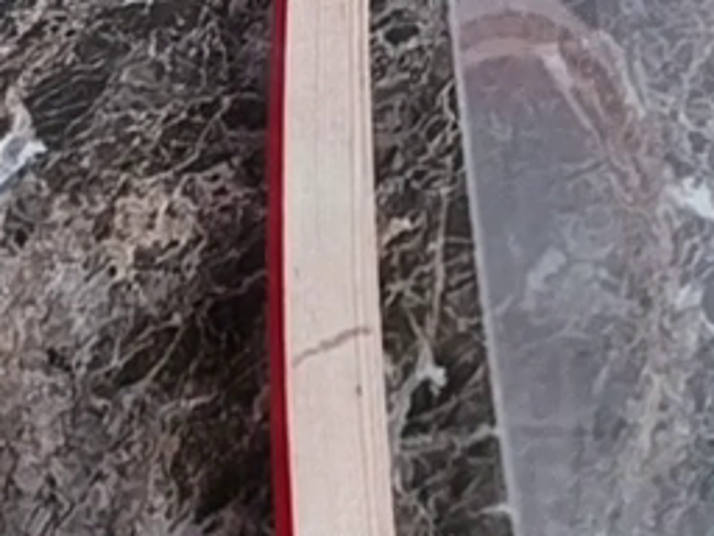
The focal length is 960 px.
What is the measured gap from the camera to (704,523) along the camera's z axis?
18.2 cm

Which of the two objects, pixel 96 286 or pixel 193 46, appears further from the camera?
pixel 193 46

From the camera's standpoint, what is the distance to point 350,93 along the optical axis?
6.85 inches

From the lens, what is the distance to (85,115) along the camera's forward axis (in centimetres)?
18.2

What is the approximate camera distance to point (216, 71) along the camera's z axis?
7.56 inches

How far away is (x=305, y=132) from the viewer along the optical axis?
0.170m

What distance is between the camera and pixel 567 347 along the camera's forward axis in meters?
0.187

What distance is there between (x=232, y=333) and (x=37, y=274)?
0.038 metres

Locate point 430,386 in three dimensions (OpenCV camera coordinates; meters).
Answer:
(0.014, 0.022, 0.180)

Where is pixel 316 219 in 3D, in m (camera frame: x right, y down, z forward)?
(-0.007, -0.008, 0.166)

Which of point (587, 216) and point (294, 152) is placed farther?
point (587, 216)

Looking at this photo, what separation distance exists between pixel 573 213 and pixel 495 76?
1.37 inches

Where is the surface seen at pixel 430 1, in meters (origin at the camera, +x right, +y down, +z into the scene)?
(0.016, -0.059, 0.209)

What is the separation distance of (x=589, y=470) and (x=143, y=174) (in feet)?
0.339

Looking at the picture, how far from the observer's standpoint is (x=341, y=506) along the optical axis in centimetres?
15.3

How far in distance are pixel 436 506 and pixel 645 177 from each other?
0.089 meters

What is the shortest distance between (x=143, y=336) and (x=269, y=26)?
2.78 inches

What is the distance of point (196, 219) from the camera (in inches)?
7.12

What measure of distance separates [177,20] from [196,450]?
0.286 feet

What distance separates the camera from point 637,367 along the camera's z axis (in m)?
0.191

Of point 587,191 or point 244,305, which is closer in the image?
point 244,305
